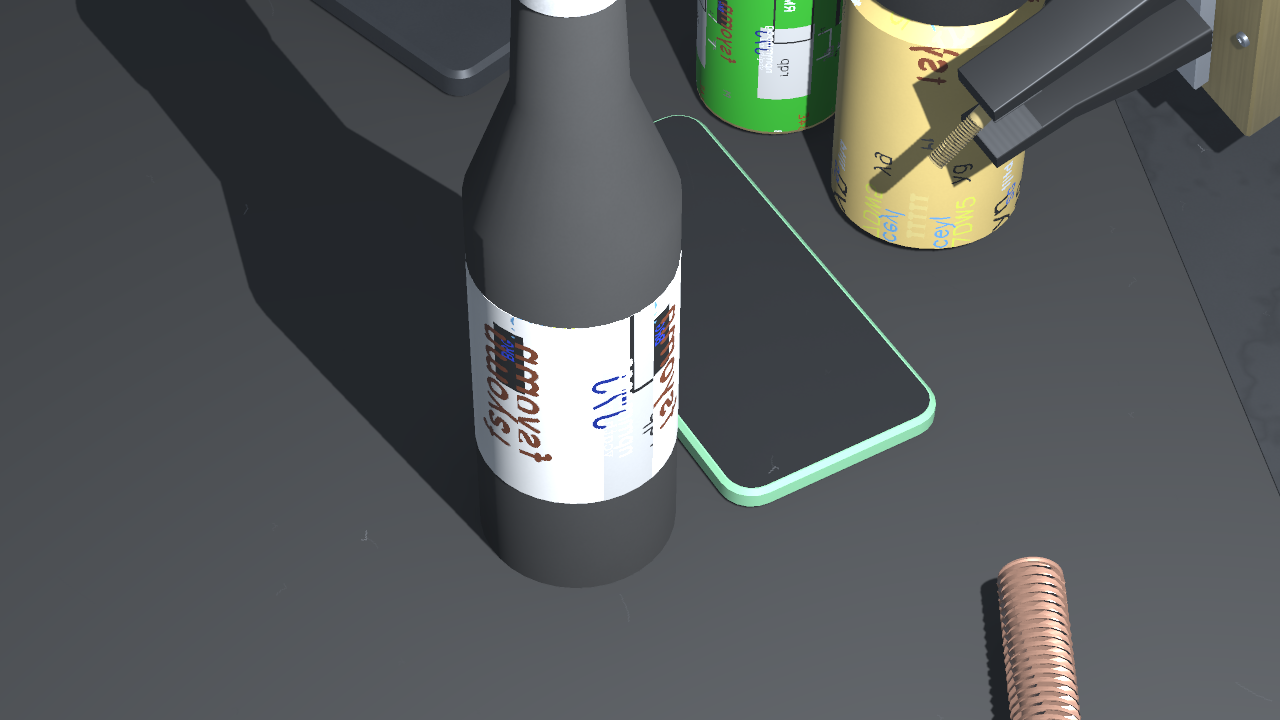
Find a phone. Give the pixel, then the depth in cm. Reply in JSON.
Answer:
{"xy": [773, 342], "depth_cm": 95.9}

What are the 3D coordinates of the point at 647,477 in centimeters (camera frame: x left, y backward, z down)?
(-0.2, -87.8, 3.4)

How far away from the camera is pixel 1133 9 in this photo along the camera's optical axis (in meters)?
0.873

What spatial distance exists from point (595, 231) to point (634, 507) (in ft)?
0.384

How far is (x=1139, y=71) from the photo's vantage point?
91.2 centimetres

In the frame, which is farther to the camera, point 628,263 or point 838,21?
point 838,21

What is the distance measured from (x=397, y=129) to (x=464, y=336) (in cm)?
10.0

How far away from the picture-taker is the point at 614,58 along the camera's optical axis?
77.2 centimetres

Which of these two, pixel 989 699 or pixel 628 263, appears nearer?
pixel 628 263

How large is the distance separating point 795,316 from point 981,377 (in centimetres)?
6.2

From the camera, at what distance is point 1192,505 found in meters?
0.925

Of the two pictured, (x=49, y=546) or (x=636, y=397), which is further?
(x=49, y=546)

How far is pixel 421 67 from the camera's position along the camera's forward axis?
1047 millimetres

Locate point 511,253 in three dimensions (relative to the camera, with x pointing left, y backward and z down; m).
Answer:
(0.034, -0.803, -0.028)

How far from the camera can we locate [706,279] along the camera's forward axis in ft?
3.206

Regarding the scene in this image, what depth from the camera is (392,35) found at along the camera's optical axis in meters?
1.051

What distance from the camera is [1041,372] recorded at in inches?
37.86

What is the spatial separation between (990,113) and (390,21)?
0.262 metres
